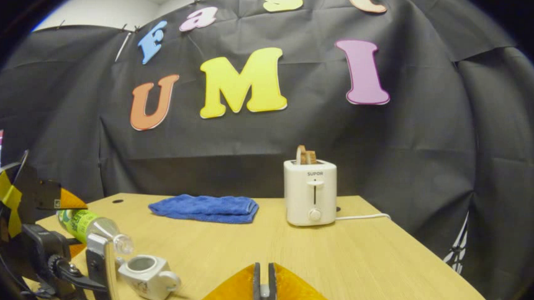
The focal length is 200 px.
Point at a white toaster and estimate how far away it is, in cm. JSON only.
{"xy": [309, 191], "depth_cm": 45.6}
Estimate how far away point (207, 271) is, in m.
0.289
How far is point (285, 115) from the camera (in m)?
0.674
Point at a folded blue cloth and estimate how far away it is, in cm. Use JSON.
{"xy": [204, 209], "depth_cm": 57.7}
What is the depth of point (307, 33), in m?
0.593
